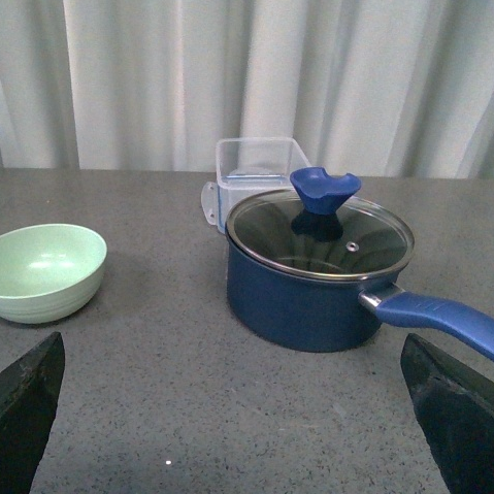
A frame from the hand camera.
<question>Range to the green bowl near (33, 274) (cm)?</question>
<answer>around 45.6 centimetres</answer>
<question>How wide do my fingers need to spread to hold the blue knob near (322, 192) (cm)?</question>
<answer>around 4.9 centimetres</answer>
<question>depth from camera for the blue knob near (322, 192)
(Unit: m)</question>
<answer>around 0.353 metres</answer>
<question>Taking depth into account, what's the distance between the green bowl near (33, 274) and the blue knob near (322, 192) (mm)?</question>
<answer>around 315 millimetres</answer>
